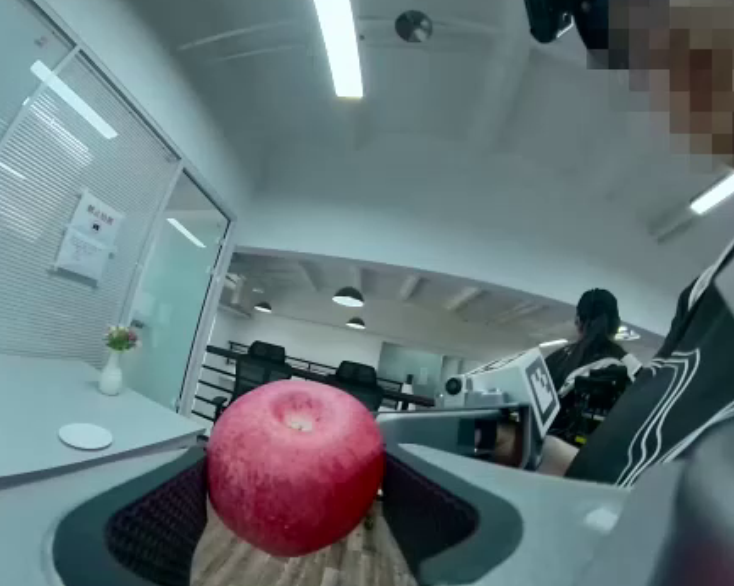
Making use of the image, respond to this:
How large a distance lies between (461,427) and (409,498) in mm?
118

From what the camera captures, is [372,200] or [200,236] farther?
[372,200]

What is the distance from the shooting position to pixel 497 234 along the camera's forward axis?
268.6 cm

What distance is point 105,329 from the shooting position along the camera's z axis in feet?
3.55

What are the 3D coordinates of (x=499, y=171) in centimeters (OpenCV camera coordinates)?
(159.1, -142.5, 290.7)

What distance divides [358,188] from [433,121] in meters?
1.11

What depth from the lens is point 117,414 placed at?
21.98 inches

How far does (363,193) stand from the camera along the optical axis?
109.66 inches

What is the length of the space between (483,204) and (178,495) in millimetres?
3219

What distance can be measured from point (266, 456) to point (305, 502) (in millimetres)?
18

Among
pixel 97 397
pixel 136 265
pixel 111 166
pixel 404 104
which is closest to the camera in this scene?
pixel 97 397

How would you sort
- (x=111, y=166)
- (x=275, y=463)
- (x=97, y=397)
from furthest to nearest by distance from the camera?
(x=111, y=166) → (x=97, y=397) → (x=275, y=463)

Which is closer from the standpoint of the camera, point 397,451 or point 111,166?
point 397,451

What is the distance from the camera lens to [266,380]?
2.06 metres

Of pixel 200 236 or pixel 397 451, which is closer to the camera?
pixel 397 451

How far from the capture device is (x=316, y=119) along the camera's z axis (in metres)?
2.57

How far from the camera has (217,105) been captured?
6.162 ft

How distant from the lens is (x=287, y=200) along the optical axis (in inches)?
108.85

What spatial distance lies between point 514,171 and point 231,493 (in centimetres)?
371.7

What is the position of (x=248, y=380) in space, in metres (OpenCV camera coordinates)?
(-1.036, 0.777, 2.011)

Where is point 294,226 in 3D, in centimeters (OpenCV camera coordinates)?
(-75.9, -73.6, 265.7)

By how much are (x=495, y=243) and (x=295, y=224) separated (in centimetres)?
209.7

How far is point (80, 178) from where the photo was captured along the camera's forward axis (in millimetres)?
803
